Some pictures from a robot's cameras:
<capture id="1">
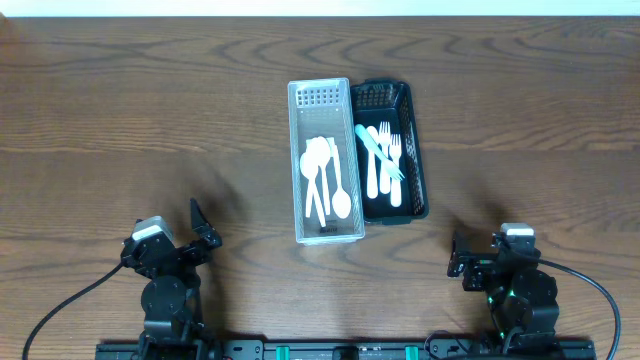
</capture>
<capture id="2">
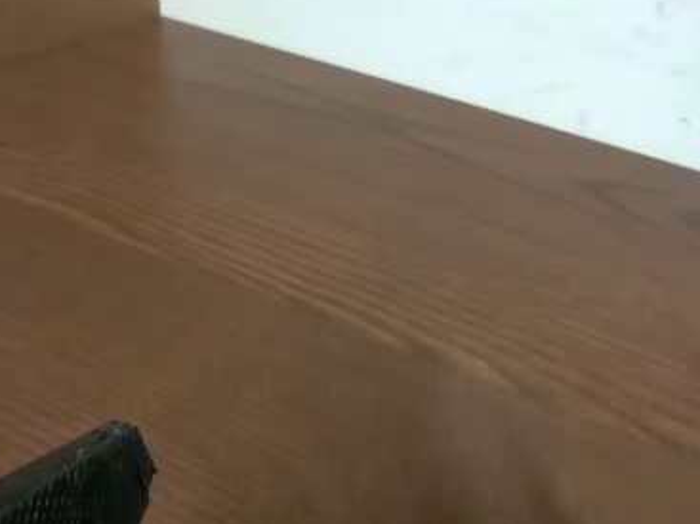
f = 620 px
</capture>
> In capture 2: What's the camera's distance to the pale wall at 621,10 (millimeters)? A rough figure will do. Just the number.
503
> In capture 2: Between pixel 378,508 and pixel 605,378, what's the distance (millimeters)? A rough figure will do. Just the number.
150
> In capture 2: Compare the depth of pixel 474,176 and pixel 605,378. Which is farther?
pixel 474,176
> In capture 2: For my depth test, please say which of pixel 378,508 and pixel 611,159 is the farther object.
pixel 611,159
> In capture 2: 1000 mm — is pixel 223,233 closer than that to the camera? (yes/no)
Yes
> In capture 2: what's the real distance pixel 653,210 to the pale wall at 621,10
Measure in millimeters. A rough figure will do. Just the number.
179
